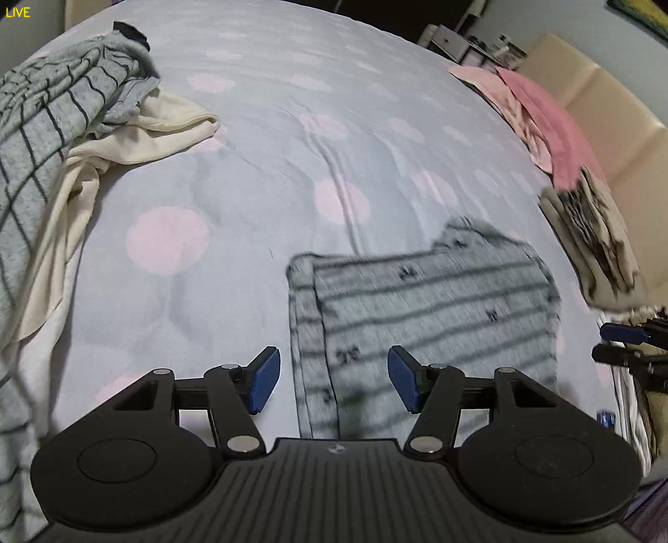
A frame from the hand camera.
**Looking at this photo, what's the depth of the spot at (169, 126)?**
26.6 cm

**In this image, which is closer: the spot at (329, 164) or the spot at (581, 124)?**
the spot at (329, 164)

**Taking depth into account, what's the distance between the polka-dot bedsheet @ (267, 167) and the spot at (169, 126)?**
12.1 cm

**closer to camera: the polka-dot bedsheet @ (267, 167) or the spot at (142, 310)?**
the spot at (142, 310)

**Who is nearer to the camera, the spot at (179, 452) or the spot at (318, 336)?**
the spot at (179, 452)

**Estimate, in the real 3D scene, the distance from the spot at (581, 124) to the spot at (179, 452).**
164.1 cm

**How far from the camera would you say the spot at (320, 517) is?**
4.0 cm

